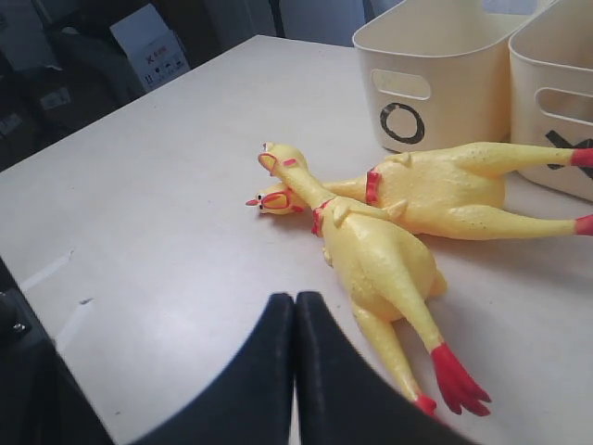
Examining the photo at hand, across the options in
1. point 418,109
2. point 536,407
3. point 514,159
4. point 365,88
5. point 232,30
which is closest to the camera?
point 536,407

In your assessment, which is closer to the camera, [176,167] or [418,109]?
[418,109]

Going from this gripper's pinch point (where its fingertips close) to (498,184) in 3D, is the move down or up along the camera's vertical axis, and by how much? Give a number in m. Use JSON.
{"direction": "up", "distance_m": 0.049}

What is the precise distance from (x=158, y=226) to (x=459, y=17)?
0.512m

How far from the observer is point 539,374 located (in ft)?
1.105

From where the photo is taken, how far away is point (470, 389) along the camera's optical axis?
0.282 meters

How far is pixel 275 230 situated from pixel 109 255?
216 millimetres

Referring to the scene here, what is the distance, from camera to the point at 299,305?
106 millimetres

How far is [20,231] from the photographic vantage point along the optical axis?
676mm

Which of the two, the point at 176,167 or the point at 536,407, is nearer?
the point at 536,407

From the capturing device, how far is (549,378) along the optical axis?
0.332m

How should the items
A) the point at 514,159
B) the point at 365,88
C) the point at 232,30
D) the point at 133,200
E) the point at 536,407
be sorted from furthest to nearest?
the point at 232,30 → the point at 133,200 → the point at 365,88 → the point at 514,159 → the point at 536,407

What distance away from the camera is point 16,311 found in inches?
20.38

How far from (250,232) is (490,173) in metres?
0.271

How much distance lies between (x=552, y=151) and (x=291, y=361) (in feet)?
1.203

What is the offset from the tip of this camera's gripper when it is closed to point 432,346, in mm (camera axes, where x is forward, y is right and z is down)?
(178, 90, 61)

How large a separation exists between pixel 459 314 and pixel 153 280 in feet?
1.074

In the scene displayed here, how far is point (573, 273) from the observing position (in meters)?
0.396

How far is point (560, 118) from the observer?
1.357ft

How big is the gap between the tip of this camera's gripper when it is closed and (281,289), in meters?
0.345

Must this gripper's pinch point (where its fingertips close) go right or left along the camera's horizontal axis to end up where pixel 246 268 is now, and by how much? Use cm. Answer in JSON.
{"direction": "left", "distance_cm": 5.2}

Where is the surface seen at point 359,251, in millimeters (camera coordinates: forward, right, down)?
(368, 52, 39)

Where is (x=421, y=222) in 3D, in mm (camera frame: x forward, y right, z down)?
(442, 122, 19)

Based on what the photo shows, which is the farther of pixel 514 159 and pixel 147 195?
pixel 147 195

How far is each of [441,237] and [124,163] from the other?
1.767 ft

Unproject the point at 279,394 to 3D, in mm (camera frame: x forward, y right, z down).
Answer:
(73, -2, 30)

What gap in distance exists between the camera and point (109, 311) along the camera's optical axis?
498mm
